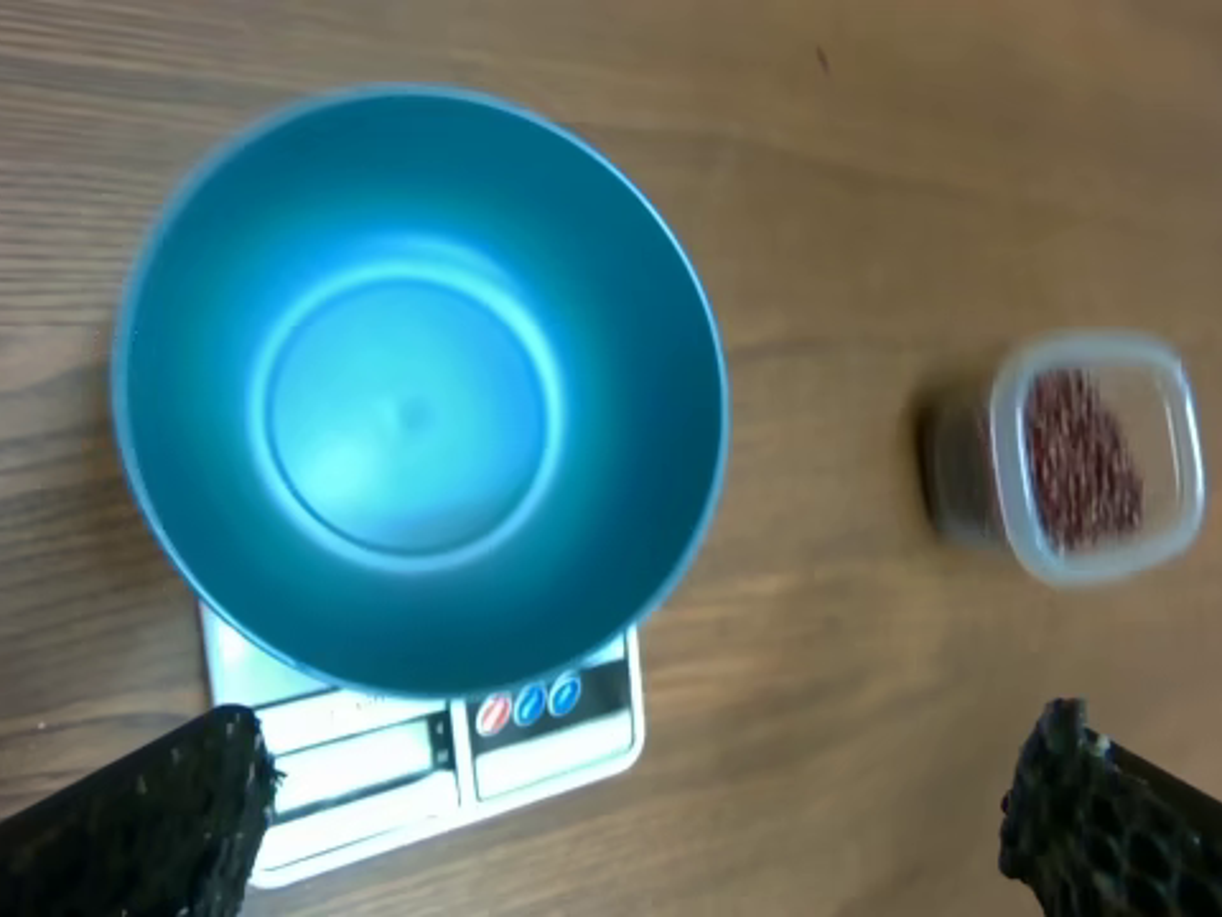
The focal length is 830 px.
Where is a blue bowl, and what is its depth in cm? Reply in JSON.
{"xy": [423, 416], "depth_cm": 28.0}
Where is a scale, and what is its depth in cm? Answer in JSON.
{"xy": [406, 767], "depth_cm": 28.8}
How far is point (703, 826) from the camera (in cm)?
36.6
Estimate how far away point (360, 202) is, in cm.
24.8
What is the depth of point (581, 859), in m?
0.336
